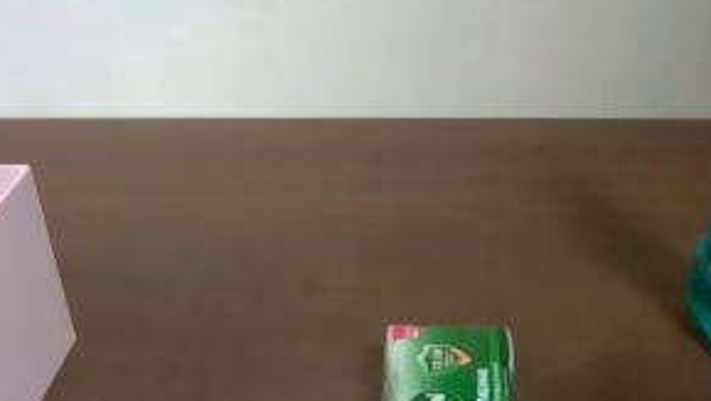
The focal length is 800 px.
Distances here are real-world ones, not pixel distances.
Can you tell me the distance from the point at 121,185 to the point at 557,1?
0.332m

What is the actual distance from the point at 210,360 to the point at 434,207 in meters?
0.183

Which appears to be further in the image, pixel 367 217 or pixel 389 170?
pixel 389 170

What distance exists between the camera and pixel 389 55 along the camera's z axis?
60.9 centimetres

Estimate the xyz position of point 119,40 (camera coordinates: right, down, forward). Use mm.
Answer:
(-169, -117, 614)

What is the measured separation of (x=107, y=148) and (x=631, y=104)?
397 millimetres

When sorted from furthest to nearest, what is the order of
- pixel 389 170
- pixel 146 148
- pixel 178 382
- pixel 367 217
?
pixel 146 148 > pixel 389 170 > pixel 367 217 > pixel 178 382

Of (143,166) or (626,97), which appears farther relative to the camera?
(626,97)

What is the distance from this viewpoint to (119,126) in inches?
24.70

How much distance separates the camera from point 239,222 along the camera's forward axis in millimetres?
498

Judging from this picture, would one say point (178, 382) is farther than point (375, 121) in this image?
No

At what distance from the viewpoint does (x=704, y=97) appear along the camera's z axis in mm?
611

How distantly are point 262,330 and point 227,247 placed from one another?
83 millimetres

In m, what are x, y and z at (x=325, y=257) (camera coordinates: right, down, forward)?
(-0.015, 0.032, 0.460)

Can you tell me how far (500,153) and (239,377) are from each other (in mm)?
280

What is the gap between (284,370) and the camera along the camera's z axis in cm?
37.5

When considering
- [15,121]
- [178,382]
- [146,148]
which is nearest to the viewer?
[178,382]

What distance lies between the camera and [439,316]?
0.406 meters

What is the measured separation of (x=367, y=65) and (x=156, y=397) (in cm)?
32.8

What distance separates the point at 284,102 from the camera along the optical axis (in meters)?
0.632

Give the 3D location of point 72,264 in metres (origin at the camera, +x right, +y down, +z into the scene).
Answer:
(-0.152, 0.035, 0.462)

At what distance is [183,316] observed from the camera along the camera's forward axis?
0.416 m

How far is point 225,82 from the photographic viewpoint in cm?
62.6
